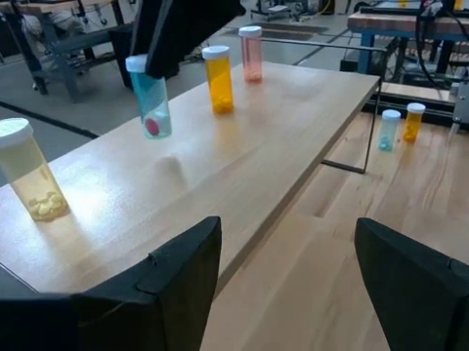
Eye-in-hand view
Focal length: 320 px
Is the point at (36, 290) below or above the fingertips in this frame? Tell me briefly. The point at (36, 290) appears below the fingertips in the frame.
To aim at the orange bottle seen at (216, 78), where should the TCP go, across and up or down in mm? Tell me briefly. 59 mm to the left and 42 mm up should do it.
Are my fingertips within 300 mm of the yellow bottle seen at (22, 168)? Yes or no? Yes
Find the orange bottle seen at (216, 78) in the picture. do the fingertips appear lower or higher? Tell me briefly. In the picture, the fingertips appear lower than the orange bottle seen at (216, 78).
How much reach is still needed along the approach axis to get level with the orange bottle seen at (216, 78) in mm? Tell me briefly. That'd be 228 mm.
